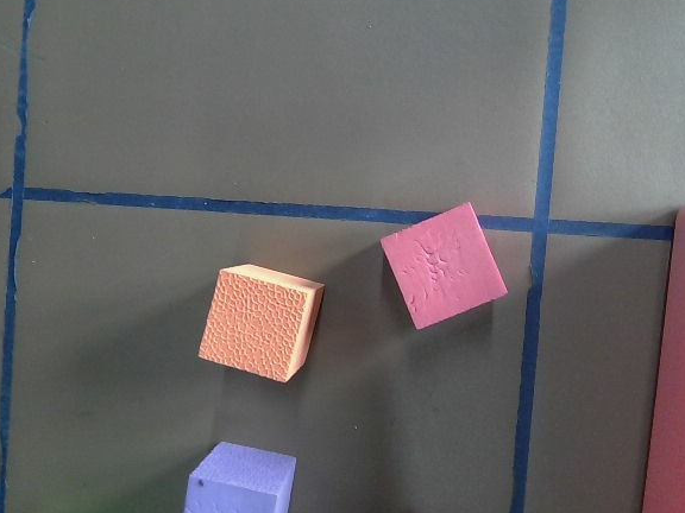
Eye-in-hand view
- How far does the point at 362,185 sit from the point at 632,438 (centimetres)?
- Close to 25.8 cm.
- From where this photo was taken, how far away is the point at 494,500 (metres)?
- Roughly 0.394 m from the viewpoint.
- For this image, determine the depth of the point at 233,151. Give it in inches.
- I'd estimate 16.1 in.
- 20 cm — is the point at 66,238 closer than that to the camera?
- no
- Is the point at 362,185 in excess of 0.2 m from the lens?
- yes
